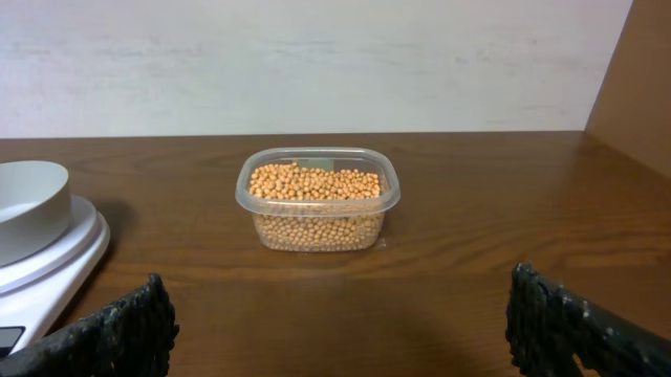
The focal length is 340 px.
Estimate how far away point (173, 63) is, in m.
0.542
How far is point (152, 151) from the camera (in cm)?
55.9
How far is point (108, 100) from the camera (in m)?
0.562
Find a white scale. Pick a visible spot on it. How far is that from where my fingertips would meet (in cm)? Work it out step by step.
Where the fingertips would meet: at (331, 311), depth ~ 9.5 cm
White scale: at (43, 279), depth ~ 28.6 cm
Ahead = object depth - fingertip depth = 28.6 - 9.5 = 19.1 cm
Right of the fingertips ~ -24.5 cm
Down from the fingertips ~ 4.4 cm
Straight-line distance = sqrt(ahead**2 + right**2 + down**2) = sqrt(19.1**2 + (-24.5)**2 + 4.4**2) = 31.4 cm
